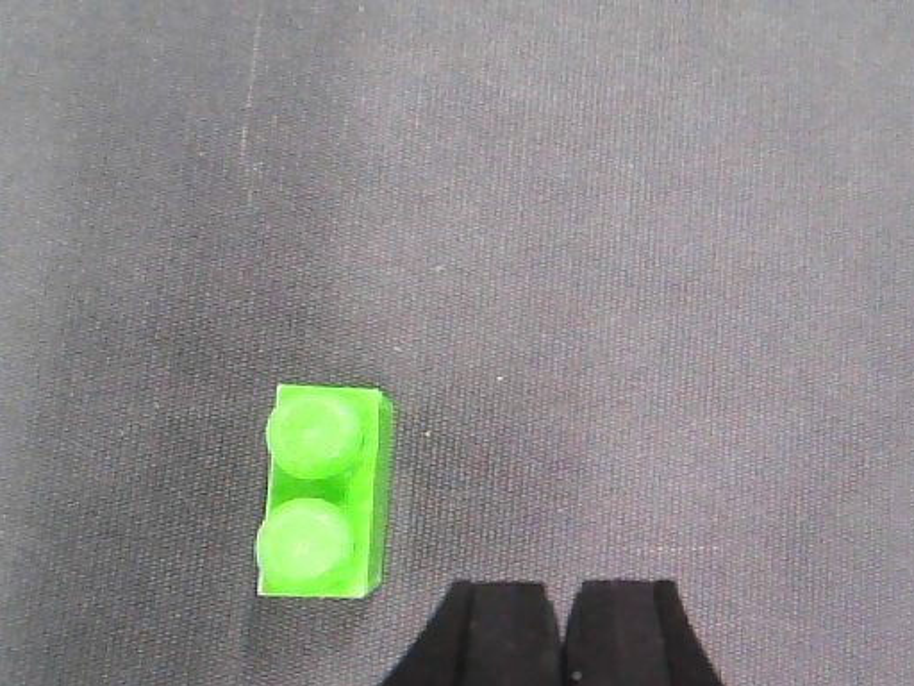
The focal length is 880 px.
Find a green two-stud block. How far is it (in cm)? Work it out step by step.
Location: (324, 490)
Edge pixels: (316, 598), (332, 386)
Size in the image = √((332 - 316)² + (598 - 386)²) = 213 px
Real size ≈ 5.9 cm
Distance = focal length · real size / size in the image = 880 · 5.9 / 213 = 24.4 cm
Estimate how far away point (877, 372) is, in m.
0.308
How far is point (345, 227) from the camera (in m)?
0.300
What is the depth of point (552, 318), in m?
0.300
